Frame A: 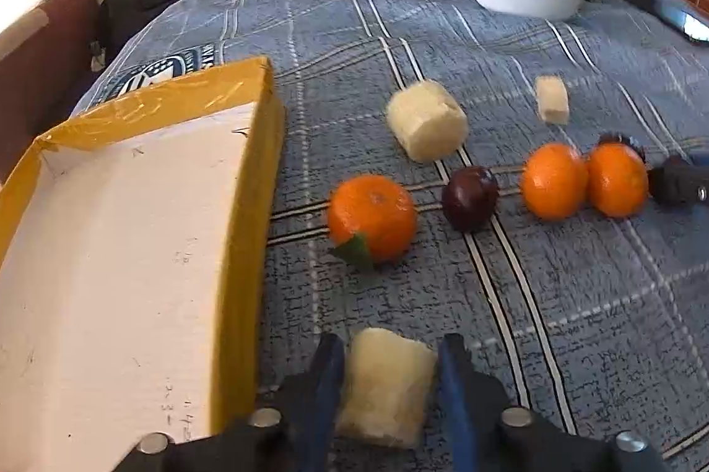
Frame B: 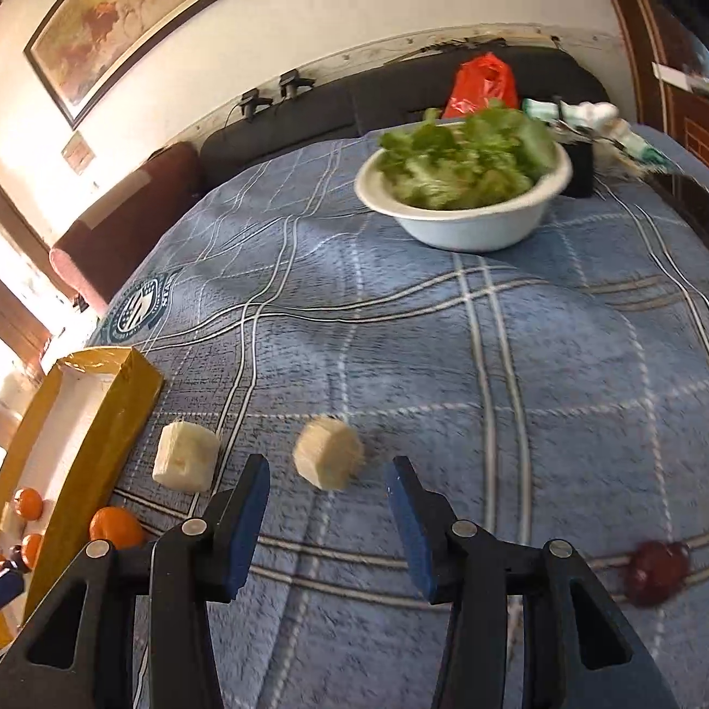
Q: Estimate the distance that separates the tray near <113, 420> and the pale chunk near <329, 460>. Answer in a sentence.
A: The actual distance between the tray near <113, 420> and the pale chunk near <329, 460> is close to 6.8 inches.
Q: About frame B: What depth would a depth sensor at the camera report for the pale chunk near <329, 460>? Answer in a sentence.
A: The camera is separated from the pale chunk near <329, 460> by 5.4 inches.
